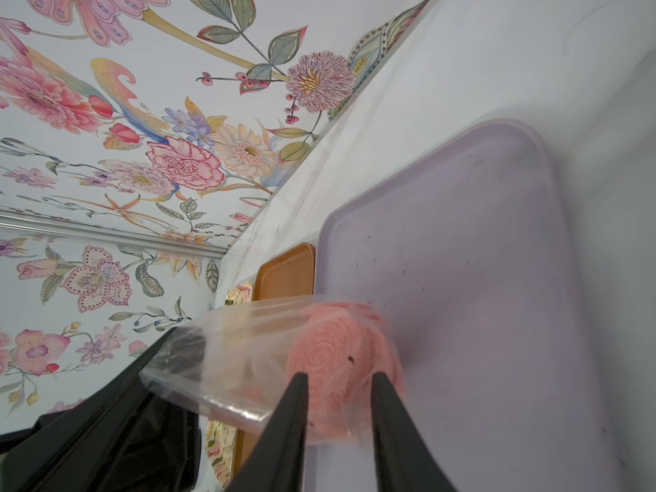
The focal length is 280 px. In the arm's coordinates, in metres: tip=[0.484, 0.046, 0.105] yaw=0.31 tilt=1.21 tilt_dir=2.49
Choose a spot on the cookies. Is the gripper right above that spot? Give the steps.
Cookies: at (330, 362)
Where the gripper would land: (347, 392)
Error right in the image ≈ -0.005 m
Error up in the image ≈ 0.009 m
Image right, in the arm's axes = (cos(yaw), sin(yaw)) = (cos(0.31), sin(0.31)) = (0.952, 0.305)
Image up, in the arm's axes = (-sin(yaw), cos(yaw)) = (-0.305, 0.952)
Move = error right × image right + error up × image up = -0.005 × (0.952, 0.305) + 0.009 × (-0.305, 0.952) = (-0.008, 0.007) m
New position = tip + move = (0.484, 0.046) + (-0.008, 0.007) = (0.476, 0.053) m
Length of the move = √((-0.008)² + 0.007²) = 0.011 m
Lined up (within 0.02 m)? 0.011 < 0.02, so yes
